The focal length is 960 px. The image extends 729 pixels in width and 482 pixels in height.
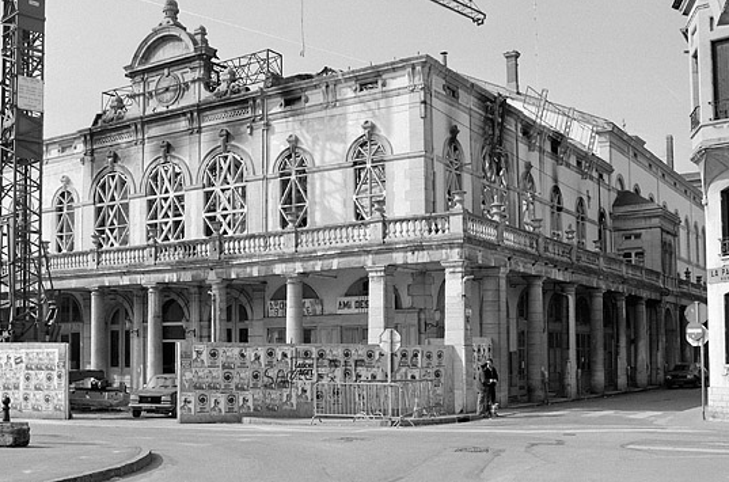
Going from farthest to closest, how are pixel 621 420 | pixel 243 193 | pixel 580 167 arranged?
pixel 580 167 > pixel 243 193 > pixel 621 420

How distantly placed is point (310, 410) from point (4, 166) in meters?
20.6

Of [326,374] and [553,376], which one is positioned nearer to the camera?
[326,374]

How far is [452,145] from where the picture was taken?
1443 inches

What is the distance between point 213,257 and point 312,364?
909 cm

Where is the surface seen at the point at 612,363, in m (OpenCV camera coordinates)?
(12.60, 6.22, 49.41)

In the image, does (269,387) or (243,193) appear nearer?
(269,387)

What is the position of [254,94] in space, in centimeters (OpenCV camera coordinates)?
(-443, -590, 3864)

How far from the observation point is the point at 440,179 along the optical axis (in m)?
35.5

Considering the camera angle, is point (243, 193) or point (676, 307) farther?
point (676, 307)

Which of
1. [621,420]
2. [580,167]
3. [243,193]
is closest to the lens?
[621,420]

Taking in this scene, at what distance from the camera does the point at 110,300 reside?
43094mm

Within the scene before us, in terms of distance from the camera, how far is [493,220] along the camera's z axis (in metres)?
33.1

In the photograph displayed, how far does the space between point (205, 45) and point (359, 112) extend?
9.34m

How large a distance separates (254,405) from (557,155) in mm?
23777

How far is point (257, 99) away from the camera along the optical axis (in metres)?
38.8

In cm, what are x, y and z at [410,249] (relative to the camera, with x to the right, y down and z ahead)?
(149, 27, 3127)

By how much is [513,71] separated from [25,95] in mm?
31507

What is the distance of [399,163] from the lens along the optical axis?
34924 millimetres

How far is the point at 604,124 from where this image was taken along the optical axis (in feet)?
183

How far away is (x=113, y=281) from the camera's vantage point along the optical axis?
39308mm

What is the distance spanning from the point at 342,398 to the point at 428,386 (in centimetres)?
270

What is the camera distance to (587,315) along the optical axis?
46723mm
